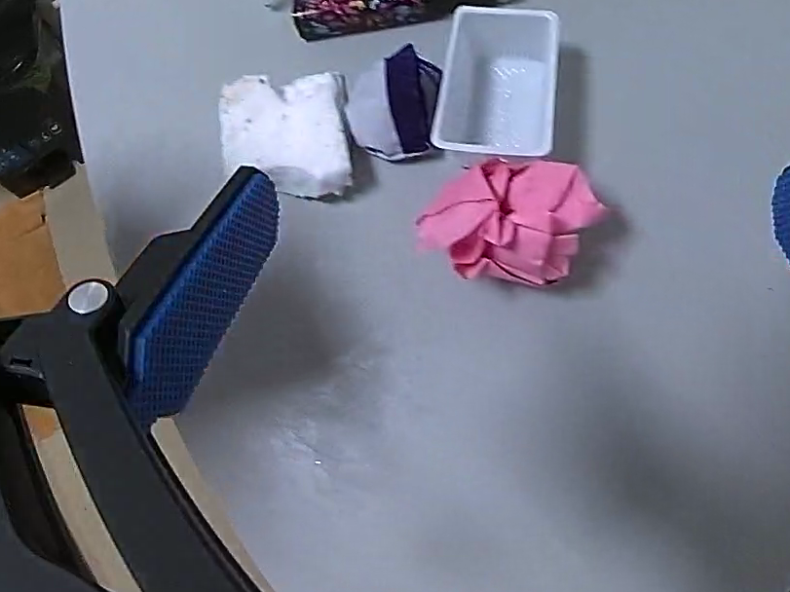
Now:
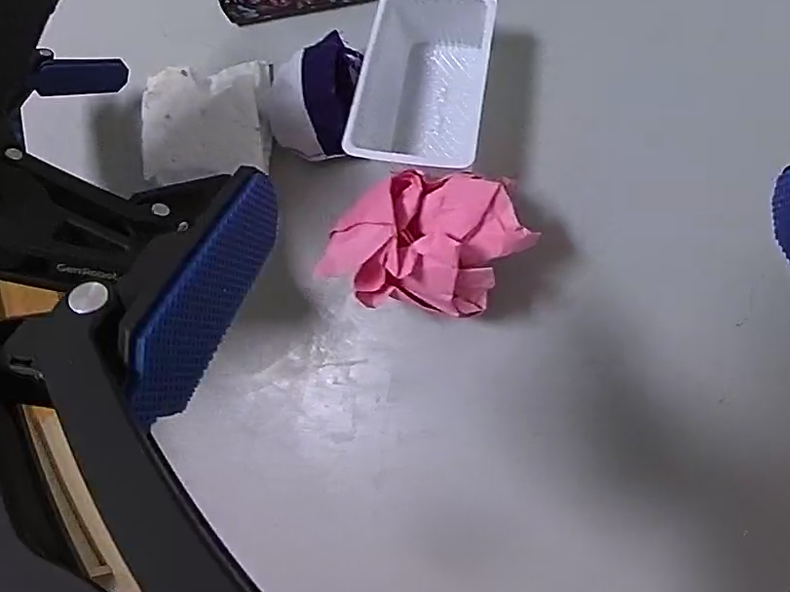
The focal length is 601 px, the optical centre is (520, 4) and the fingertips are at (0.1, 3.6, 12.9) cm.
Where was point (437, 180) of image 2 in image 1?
[521, 166]
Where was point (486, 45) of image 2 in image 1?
[552, 55]
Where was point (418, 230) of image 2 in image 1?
[509, 207]
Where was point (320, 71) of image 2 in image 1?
[403, 78]
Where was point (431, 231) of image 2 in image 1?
[521, 207]
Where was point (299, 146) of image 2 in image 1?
[379, 146]
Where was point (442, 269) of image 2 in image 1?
[537, 236]
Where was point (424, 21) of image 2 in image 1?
[490, 36]
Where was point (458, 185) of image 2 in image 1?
[541, 168]
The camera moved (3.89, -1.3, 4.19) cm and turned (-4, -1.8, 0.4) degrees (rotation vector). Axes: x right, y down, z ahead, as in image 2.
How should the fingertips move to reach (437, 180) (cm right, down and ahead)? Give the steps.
In image 1: (521, 166)
Lens distortion: small
Without the rotation = (521, 166) rotated by (4, 1.8, -0.4) degrees = (541, 122)
Parallax in x = 541 − 437 = 104 px
Pixels from centre = 541 − 520 = 21 px
Depth = (focal length × move right − pixels from centre × move ahead) ÷ parallax = (601 × 3.89 − 21 × 4.19) ÷ 104 = (2337.89 − 87.99) ÷ 104 = 2249.9 ÷ 104 = 21.6 cm
Right of the camera ≈ -3.1 cm
Down from the camera ≈ 6.6 cm
From the fingertips = (right, down, depth) − fingertips = (-3.1, 6.6, 21.6) − (0.1, 3.6, 12.9) = (-3.2, 3.0, 8.7) cm
If I closed now, would that point be between the fingertips? no
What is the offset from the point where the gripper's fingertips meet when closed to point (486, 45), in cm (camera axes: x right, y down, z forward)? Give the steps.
In image 1: (552, 55)
Lens distortion: small
Without the rotation = (552, 55) rotated by (4, 1.8, -0.4) degrees = (571, 13)
Parallax in x = 571 − 486 = 85 px
Pixels from centre = 571 − 520 = 51 px
Depth = (focal length × move right − pixels from centre × move ahead) ÷ parallax = (601 × 3.89 − 51 × 4.19) ÷ 85 = (2337.89 − 213.69) ÷ 85 = 2124.2 ÷ 85 = 25.0 cm
Right of the camera = (x − centre x) × depth ÷ focal length = (486 − 520) × 25.0 ÷ 601 = -1.4 cm
Down from the camera = (y − centre y) × depth ÷ focal length = (45 − 4) × 25.0 ÷ 601 = 1.7 cm
From the fingertips = (right, down, depth) − fingertips = (-1.4, 1.7, 25.0) − (0.1, 3.6, 12.9) = (-1.5, -1.9, 12.1) cm
If I closed now, would that point be between the fingertips? no
